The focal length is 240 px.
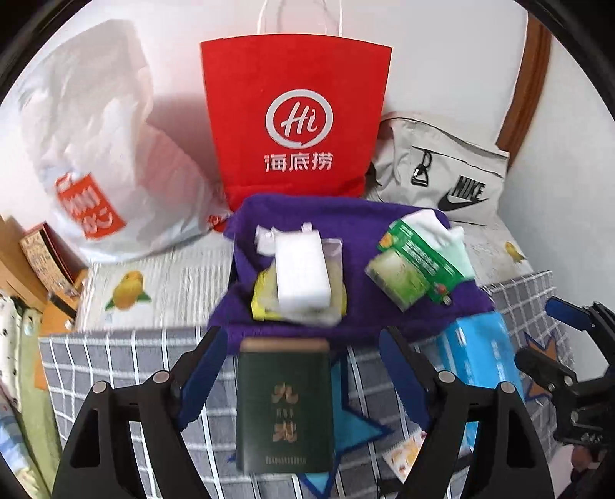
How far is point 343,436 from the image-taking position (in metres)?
0.195

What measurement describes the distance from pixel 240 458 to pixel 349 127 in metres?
0.381

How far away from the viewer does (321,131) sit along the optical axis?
27.4cm

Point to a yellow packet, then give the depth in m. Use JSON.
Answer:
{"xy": [261, 303], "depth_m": 0.243}

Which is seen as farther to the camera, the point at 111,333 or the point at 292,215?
the point at 292,215

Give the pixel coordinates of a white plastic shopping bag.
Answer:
(108, 154)

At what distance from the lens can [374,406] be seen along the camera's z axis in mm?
214

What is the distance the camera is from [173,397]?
0.203 feet

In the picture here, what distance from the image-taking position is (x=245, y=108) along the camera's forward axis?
0.760 feet

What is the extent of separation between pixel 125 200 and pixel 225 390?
234 millimetres

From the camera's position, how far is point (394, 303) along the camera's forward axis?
0.943 ft

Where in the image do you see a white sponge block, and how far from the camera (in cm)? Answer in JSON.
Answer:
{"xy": [304, 269], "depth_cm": 23.3}

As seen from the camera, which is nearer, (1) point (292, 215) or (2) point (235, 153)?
(2) point (235, 153)

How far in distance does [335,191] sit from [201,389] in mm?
343

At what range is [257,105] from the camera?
0.232 meters

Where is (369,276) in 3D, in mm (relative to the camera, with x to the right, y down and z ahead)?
(86, 13, 302)

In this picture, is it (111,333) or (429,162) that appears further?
(429,162)

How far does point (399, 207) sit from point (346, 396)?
29.4 centimetres

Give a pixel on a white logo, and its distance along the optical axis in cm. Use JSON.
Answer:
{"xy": [296, 123], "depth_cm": 25.9}

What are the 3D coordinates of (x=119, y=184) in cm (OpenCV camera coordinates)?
(-19.2, -8.6, 17.9)

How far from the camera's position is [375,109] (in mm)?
254
